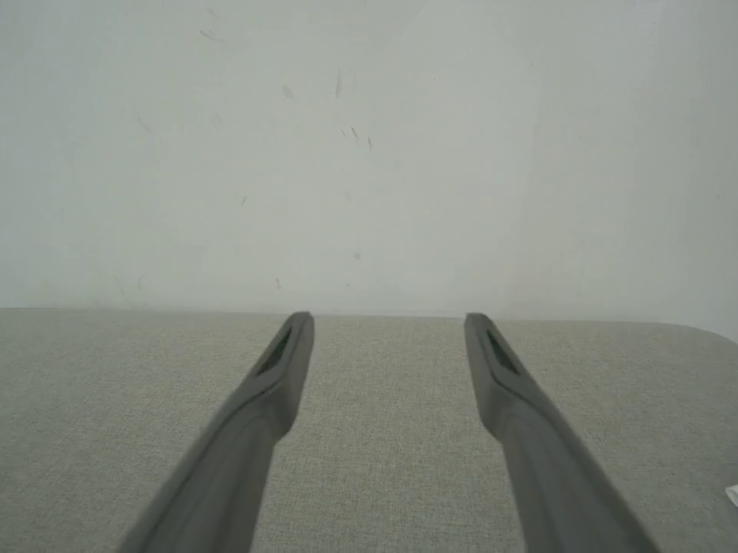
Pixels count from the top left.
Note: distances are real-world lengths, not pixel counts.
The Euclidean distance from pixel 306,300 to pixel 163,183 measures 10.2in.
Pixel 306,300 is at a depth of 23.4in.
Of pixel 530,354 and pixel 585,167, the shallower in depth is pixel 530,354.
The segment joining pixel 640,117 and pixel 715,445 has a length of 14.0in.
